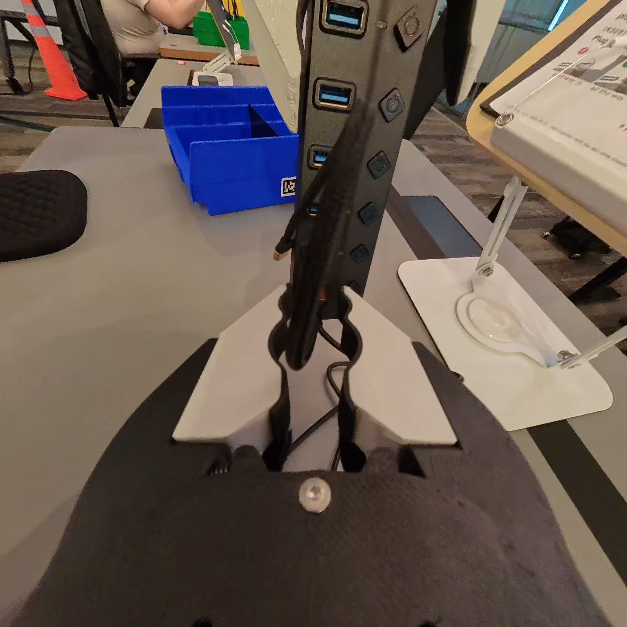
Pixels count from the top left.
Would you say the spot at (x=395, y=53) or the spot at (x=511, y=267) is farther from the camera?
the spot at (x=511, y=267)
Tell me if the spot at (x=249, y=383) is beyond 30 mm from the camera. Write 1 for yes and 0 for no.
1
I'd like to know the distance between the spot at (x=249, y=383) and the spot at (x=395, y=53).
133 mm
which is nearer, the spot at (x=51, y=65) or the spot at (x=517, y=330)
the spot at (x=517, y=330)
